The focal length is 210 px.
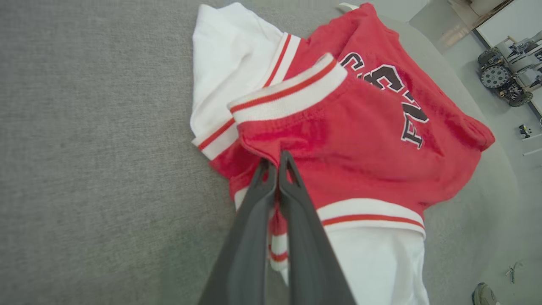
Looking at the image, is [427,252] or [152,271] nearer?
[152,271]

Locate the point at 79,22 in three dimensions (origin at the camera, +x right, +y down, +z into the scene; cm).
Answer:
(-13.6, -8.9, 13.8)

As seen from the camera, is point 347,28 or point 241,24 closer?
point 241,24

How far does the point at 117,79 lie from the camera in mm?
132

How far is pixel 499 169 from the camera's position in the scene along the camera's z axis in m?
0.361

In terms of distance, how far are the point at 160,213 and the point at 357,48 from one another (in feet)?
0.872

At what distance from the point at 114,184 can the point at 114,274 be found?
0.045 m

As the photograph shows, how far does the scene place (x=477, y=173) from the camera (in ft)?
1.012

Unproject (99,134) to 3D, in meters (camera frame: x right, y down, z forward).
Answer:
(-0.099, -0.007, 0.116)

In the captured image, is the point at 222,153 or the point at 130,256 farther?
the point at 222,153

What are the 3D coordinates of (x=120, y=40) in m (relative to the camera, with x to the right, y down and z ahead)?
(-0.109, -0.077, 0.145)

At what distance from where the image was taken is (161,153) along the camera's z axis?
0.414 feet

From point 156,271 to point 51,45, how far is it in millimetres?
155

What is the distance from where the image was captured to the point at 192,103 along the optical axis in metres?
0.148

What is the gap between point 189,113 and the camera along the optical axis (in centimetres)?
14.4

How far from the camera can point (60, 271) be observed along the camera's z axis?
3.49 inches

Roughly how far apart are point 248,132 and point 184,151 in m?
0.048

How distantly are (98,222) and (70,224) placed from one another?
0.038ft

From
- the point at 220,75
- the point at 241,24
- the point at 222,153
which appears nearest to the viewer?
the point at 222,153

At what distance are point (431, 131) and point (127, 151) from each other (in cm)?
31.6

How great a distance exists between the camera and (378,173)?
0.580ft

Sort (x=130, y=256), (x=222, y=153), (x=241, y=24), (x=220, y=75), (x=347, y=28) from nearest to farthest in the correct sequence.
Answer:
(x=130, y=256)
(x=222, y=153)
(x=220, y=75)
(x=241, y=24)
(x=347, y=28)

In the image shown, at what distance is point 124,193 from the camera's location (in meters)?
0.111
